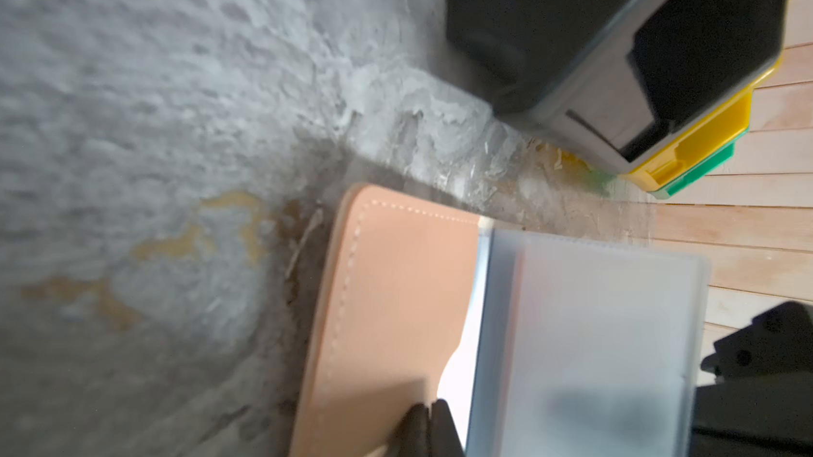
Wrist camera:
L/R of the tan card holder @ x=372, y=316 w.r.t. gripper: left
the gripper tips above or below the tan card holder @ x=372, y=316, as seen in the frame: below
